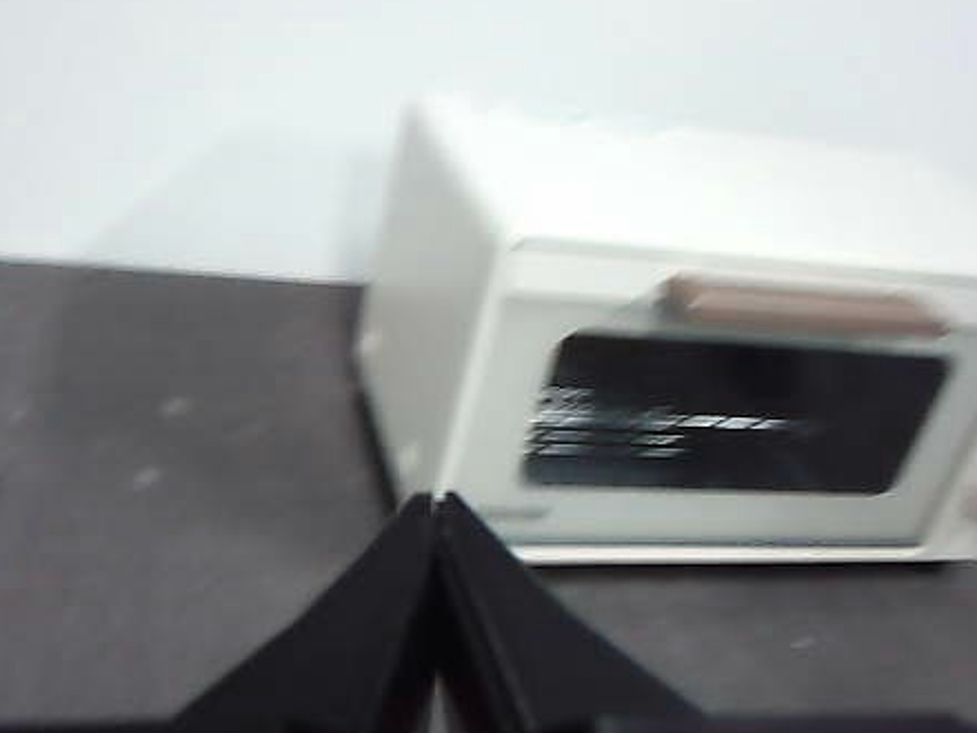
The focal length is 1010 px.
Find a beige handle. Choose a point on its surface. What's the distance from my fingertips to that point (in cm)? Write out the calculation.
Where the fingertips would meet: at (442, 566), depth ~ 12.3 cm
Beige handle: at (711, 300), depth ~ 42.8 cm
Ahead = object depth - fingertip depth = 42.8 - 12.3 = 30.5 cm
Right of the fingertips ~ 11.7 cm
Down from the fingertips ~ -3.9 cm
Total distance = sqrt(ahead**2 + right**2 + down**2) = sqrt(30.5**2 + 11.7**2 + (-3.9)**2) = 32.9 cm
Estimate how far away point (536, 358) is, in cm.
45.4
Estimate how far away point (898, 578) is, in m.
0.604
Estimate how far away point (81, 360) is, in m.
0.649
